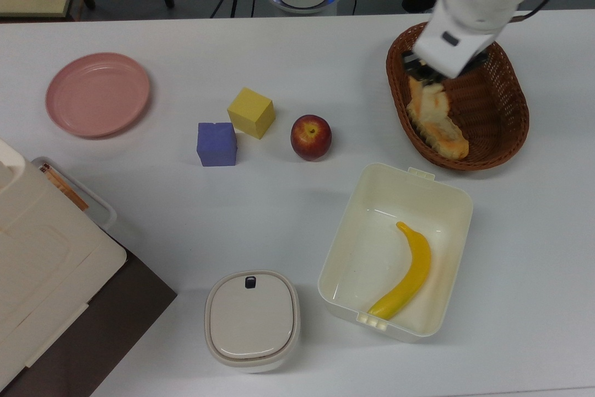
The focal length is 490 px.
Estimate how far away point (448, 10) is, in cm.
56.8
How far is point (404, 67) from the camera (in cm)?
69.9
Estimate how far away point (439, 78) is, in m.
0.762
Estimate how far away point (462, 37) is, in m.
0.573
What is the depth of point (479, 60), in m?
0.714
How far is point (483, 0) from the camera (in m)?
0.515
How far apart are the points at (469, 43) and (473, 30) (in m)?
0.015
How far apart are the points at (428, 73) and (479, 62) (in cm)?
7.4
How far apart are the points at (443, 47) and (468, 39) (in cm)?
2.9
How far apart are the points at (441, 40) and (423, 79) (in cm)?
18.3
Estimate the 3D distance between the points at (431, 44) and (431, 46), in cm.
0.3
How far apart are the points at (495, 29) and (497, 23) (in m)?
0.011
